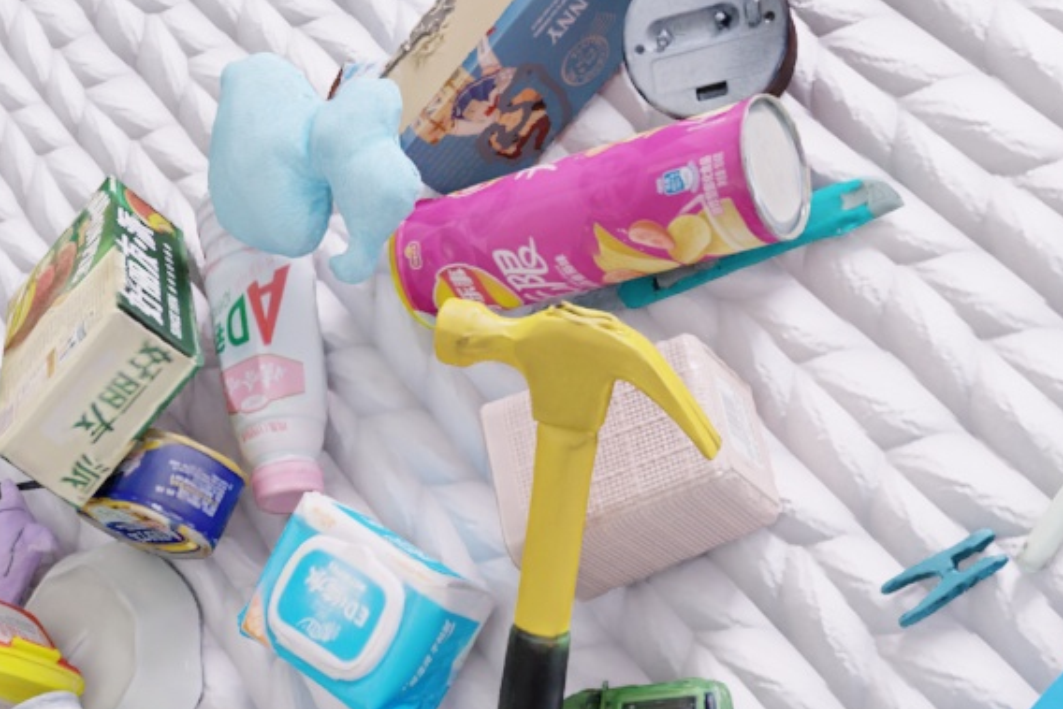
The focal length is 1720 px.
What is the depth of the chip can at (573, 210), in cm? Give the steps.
Edges: (394, 284), (804, 154)
Actual span across the line of sight ≈ 21.7 cm
Apparent span = √((804 - 394)² + (284 - 154)²) = 430 px
Depth = focal length · actual span / apparent span = 1720 · 21.7 / 430 = 86.8 cm
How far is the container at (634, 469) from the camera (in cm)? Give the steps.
Edges: (499, 516), (761, 419)
Actual span across the line of sight ≈ 13.4 cm
Apparent span = √((761 - 499)² + (516 - 419)²) = 279 px
Depth = focal length · actual span / apparent span = 1720 · 13.4 / 279 = 82.6 cm
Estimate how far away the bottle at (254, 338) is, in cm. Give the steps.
Edges: (205, 201), (288, 512)
Actual span across the line of sight ≈ 18.7 cm
Apparent span = √((288 - 205)² + (512 - 201)²) = 322 px
Depth = focal length · actual span / apparent span = 1720 · 18.7 / 322 = 99.9 cm
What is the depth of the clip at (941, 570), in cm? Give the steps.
Edges: (883, 594), (995, 533)
Actual span across the line of sight ≈ 5.6 cm
Apparent span = √((995 - 883)² + (594 - 533)²) = 128 px
Depth = focal length · actual span / apparent span = 1720 · 5.6 / 128 = 75.2 cm
